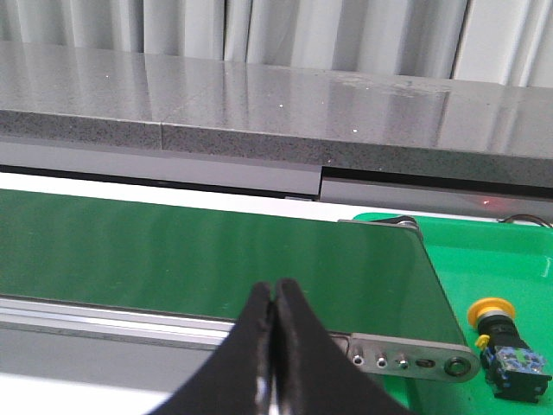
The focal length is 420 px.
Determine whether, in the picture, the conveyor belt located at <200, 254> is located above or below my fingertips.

above

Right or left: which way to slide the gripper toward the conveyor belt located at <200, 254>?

left

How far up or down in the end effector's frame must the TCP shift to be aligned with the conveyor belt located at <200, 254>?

down by 87 mm

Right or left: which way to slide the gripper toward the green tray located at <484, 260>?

right

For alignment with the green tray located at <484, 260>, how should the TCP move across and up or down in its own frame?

right by 225 mm, down by 154 mm

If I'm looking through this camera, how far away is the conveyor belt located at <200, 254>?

333 mm

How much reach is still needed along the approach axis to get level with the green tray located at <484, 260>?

307 mm

